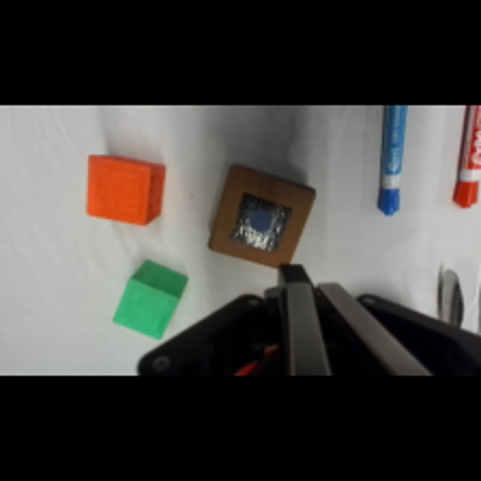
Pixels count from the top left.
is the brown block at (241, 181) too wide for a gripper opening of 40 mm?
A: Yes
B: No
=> A
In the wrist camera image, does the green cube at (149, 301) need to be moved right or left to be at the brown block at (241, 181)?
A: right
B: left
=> A
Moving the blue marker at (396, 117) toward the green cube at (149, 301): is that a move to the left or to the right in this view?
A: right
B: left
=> B
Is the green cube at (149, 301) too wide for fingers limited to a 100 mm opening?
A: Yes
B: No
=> B
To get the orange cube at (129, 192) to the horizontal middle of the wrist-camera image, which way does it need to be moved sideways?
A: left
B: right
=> B
